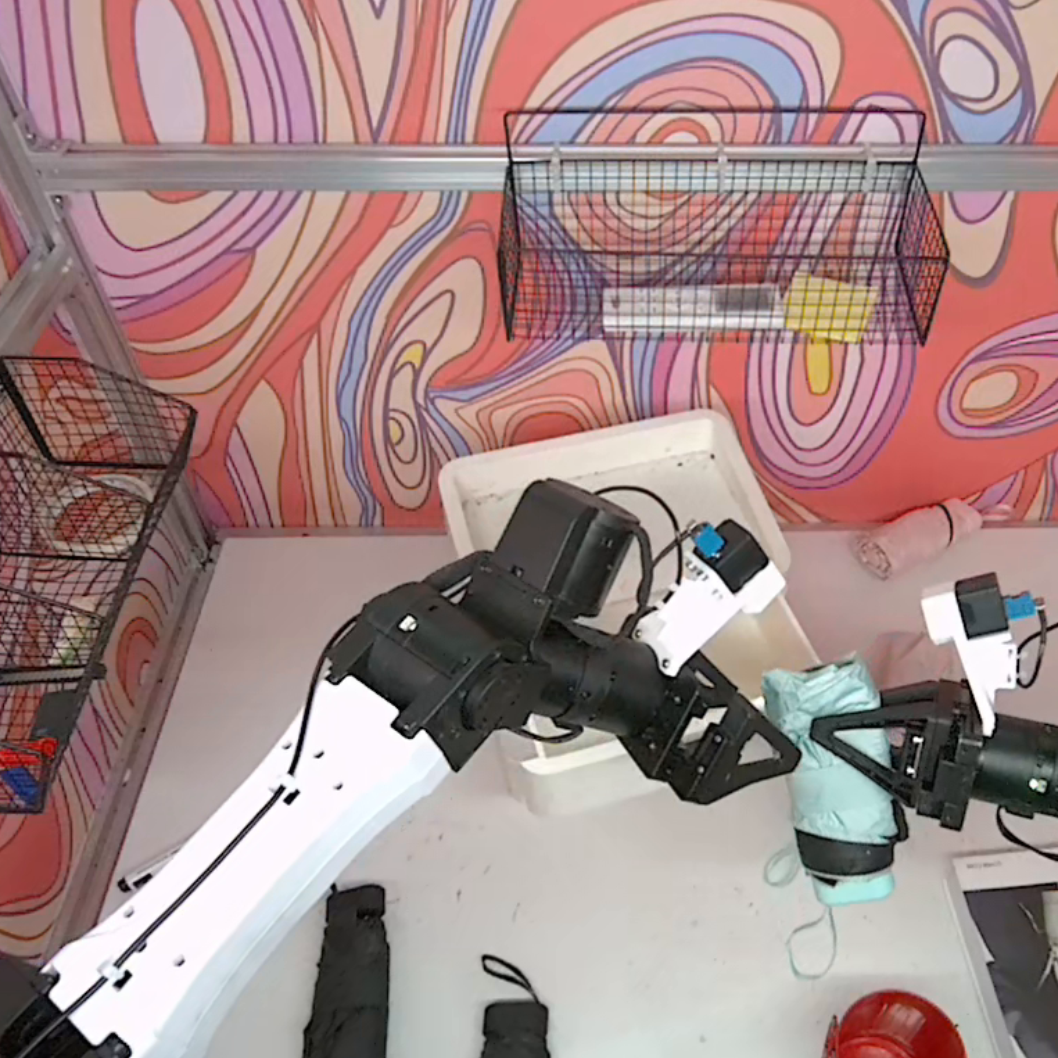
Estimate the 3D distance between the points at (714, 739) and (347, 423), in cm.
75.6
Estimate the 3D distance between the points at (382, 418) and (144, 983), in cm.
83.8
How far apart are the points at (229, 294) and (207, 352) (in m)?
0.08
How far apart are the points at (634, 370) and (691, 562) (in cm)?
57.1
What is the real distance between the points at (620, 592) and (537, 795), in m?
0.29
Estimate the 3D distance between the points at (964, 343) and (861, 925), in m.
0.61
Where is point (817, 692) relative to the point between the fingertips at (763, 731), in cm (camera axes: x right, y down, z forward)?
3.2, -2.7, -2.0
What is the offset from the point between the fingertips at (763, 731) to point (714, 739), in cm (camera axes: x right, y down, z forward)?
-3.8, -0.5, -9.0
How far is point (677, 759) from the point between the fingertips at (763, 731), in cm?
10.1
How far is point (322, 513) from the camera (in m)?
1.25
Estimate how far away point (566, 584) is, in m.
0.53
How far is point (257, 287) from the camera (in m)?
1.02
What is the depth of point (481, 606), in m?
0.53
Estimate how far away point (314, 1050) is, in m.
0.81
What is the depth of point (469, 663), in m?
0.47
